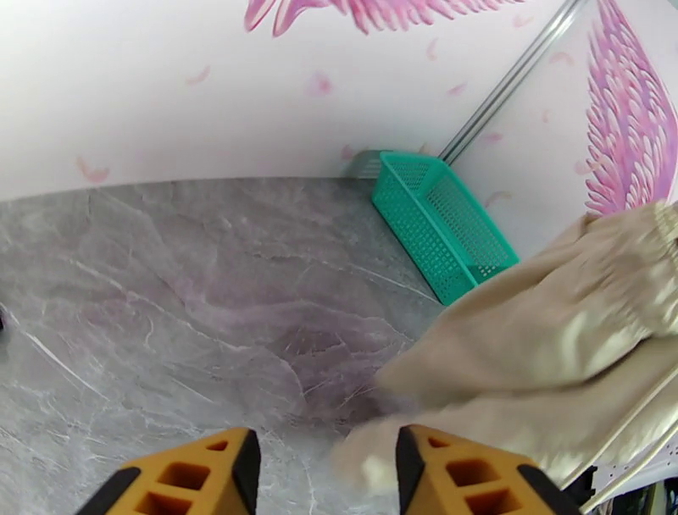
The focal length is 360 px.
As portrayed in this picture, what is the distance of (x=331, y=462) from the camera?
1.252 ft

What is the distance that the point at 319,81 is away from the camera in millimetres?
496

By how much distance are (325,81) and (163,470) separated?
551 millimetres

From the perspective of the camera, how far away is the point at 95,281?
0.365 metres

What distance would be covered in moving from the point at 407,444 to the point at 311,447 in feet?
1.139

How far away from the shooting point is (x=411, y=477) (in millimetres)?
77

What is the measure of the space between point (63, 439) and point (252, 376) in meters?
0.244

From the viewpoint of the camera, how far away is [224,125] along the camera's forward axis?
0.484 metres

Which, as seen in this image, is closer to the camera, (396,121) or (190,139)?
(190,139)

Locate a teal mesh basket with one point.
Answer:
(441, 224)

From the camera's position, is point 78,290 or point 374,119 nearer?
point 78,290

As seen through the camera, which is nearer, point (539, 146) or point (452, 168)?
point (539, 146)

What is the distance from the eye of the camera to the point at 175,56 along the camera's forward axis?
344 millimetres

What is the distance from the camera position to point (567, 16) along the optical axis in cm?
50.0

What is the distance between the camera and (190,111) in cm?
43.0

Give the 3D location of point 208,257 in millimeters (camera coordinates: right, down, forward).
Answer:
(-166, -12, 473)

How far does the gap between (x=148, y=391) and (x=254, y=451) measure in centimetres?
31.0

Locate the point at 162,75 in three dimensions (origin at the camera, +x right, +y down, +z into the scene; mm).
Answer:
(-208, -236, 358)
